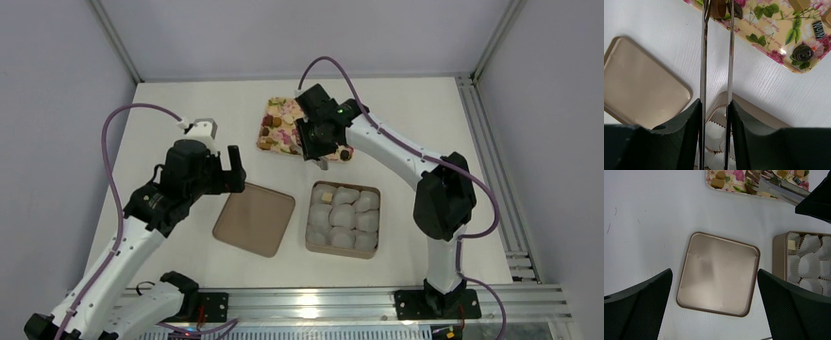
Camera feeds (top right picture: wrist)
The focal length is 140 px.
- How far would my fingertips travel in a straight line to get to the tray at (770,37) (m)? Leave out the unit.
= 0.150
